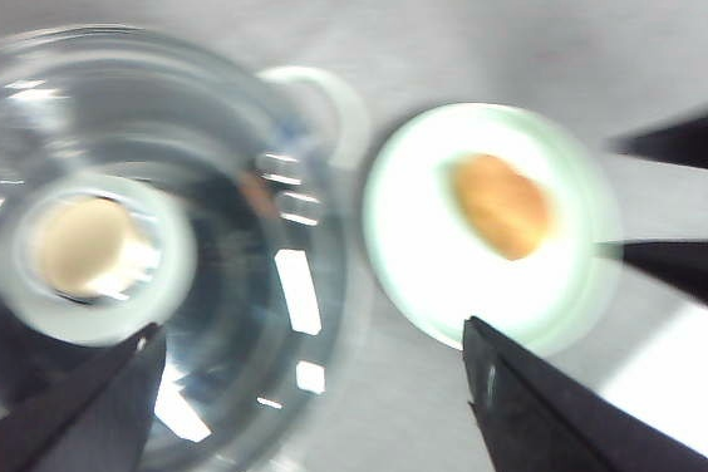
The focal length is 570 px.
Query: Width across the orange-brown oval potato, please. (in centimetres) Tell me briefly.
Result: 5.5 centimetres, roughly.
Query: If I'm looking through this camera, how far away is the orange-brown oval potato? (in centimetres) Tell me briefly.
Result: Roughly 43.5 centimetres.
Query: Compute the real length of the orange-brown oval potato. (in centimetres) Tell me briefly.
Result: close to 8.6 centimetres
